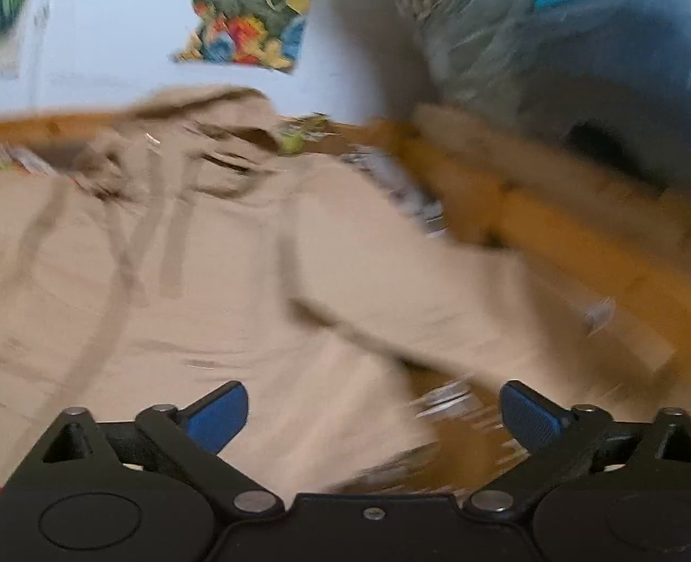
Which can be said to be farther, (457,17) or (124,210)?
(124,210)

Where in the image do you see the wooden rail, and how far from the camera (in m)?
(587, 250), 0.304 m

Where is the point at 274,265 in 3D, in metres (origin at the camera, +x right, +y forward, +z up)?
(-0.078, 0.439, 0.017)

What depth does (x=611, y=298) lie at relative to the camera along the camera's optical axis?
0.916ft

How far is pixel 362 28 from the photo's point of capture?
66.1 centimetres

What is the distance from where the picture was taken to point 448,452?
228 mm

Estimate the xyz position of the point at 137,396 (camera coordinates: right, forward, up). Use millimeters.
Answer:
(-185, 313, -100)

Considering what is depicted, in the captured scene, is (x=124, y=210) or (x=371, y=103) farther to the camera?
(x=371, y=103)

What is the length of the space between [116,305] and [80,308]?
4.8 cm

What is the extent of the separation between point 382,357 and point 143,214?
414mm

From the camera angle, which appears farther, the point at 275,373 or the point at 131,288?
the point at 131,288

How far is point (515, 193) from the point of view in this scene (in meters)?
0.40

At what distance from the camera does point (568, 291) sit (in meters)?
0.33

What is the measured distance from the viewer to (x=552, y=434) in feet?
0.29

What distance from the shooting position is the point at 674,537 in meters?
0.03

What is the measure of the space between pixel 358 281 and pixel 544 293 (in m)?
0.19

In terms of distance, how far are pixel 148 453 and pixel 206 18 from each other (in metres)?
0.76

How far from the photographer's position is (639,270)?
0.825 feet
